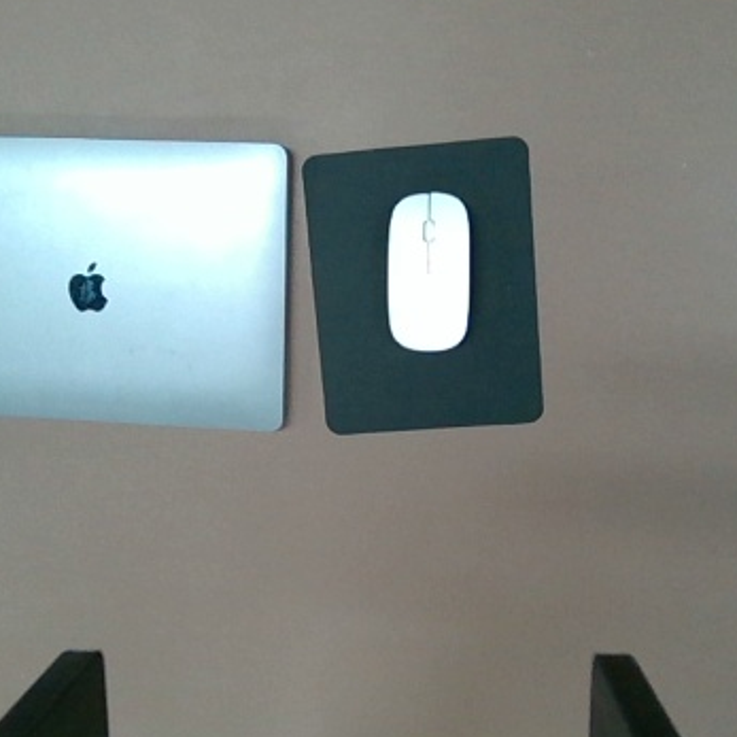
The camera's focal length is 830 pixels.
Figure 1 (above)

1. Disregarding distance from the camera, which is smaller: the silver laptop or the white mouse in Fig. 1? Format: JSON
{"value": "white mouse"}
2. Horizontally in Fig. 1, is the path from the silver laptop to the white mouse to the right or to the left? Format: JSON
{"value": "right"}
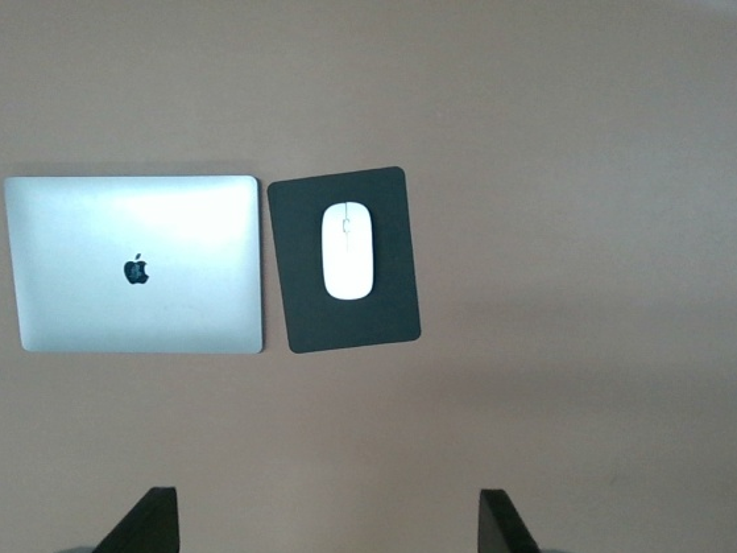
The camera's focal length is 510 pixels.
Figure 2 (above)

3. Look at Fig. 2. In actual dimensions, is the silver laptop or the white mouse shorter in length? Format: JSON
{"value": "white mouse"}
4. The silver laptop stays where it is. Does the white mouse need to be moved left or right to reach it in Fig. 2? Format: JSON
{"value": "left"}
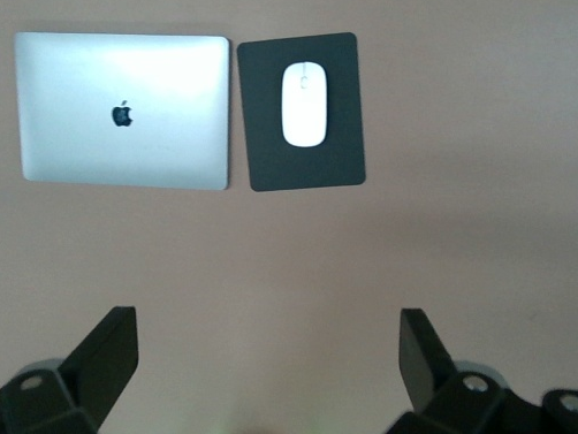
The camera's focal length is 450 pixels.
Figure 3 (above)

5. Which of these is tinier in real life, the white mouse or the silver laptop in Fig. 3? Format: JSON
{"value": "white mouse"}
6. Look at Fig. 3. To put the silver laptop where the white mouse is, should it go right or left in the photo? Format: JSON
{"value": "right"}
